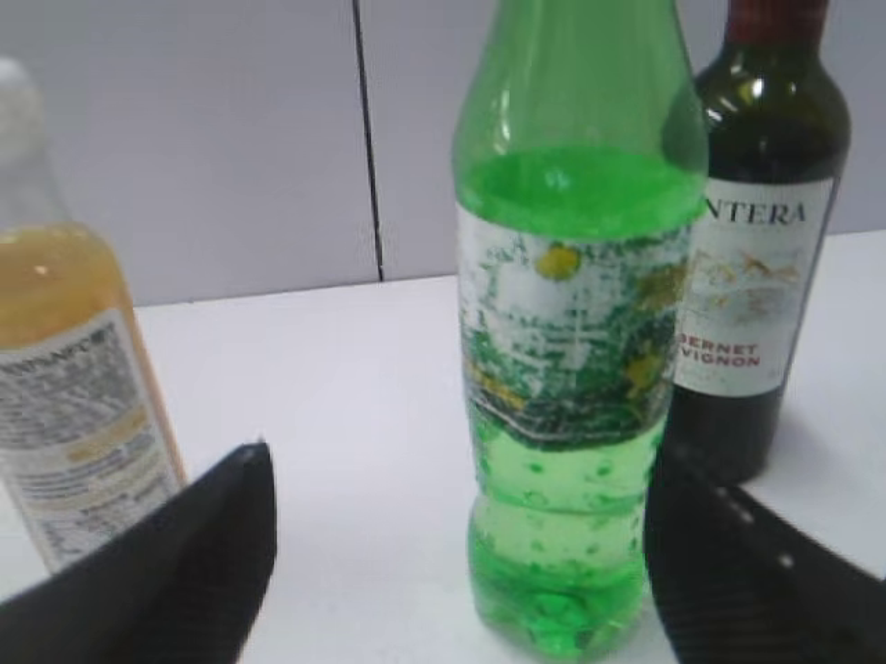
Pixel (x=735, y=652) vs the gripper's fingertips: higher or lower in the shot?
Lower
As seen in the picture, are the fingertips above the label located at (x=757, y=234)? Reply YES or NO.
NO
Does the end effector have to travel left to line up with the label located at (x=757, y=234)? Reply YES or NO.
NO
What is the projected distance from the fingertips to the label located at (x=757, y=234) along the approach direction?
Around 119 mm
